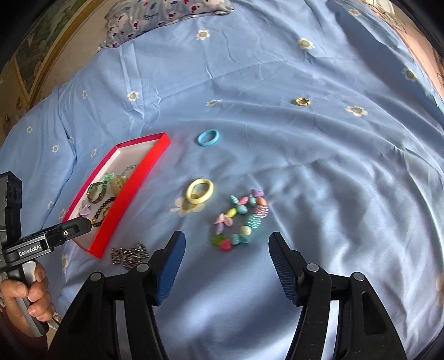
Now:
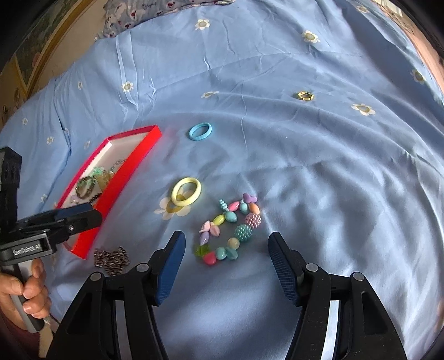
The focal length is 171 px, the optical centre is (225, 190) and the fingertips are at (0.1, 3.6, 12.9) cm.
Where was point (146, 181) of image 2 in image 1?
[160, 183]
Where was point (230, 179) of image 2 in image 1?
[238, 178]
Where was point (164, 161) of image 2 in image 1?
[176, 165]
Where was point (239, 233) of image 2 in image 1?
[250, 221]
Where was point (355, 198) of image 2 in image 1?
[348, 189]
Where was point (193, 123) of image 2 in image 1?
[200, 130]
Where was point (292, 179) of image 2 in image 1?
[293, 176]
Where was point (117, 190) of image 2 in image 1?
[132, 193]
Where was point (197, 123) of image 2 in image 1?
[205, 130]
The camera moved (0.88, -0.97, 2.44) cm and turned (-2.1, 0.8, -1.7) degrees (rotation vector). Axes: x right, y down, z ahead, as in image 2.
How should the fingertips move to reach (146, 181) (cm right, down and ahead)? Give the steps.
In image 1: (160, 183)
Lens distortion: too large to triangulate
Depth by eye ≈ 23.2 cm
Right of the camera ≈ -11.6 cm
Down from the camera ≈ -1.3 cm
Offset = (right, down, depth) − fingertips = (-11.6, -1.3, 23.2) − (0.1, 3.6, 12.9) = (-11.7, -4.9, 10.3) cm
Would closing now pinch that exact spot? no
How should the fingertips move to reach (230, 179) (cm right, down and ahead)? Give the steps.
In image 1: (238, 178)
Lens distortion: small
Corrected for the turn = (238, 178) rotated by (2.1, -0.8, 1.7) degrees = (236, 172)
Parallax in y = 172 − 179 = -7 px, too small to triangulate
Depth by eye ≈ 18.1 cm
Right of the camera = (x − centre x) × depth / focal length = (230 − 225) × 18.1 / 171 = 0.5 cm
Down from the camera = (y − centre y) × depth / focal length = (179 − 190) × 18.1 / 171 = -1.2 cm
Offset = (right, down, depth) − fingertips = (0.5, -1.2, 18.1) − (0.1, 3.6, 12.9) = (0.4, -4.8, 5.2) cm
Would closing now pinch that exact spot? no
